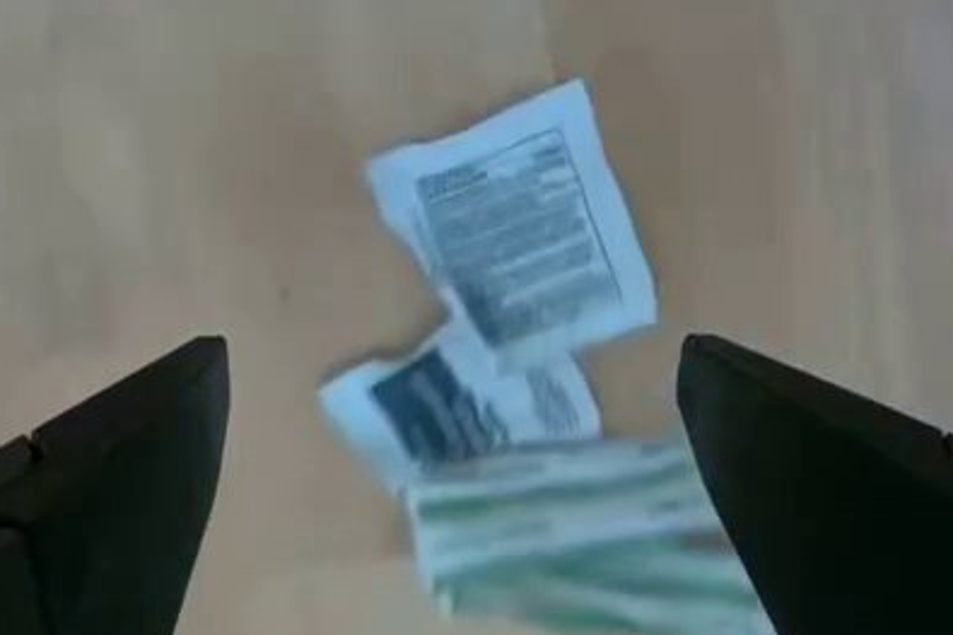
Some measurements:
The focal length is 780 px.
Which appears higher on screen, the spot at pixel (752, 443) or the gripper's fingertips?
the gripper's fingertips
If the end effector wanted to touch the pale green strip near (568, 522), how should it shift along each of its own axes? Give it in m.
0.035m to the right, then 0.074m down, then 0.053m forward
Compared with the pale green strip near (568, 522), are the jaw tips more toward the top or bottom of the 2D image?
top
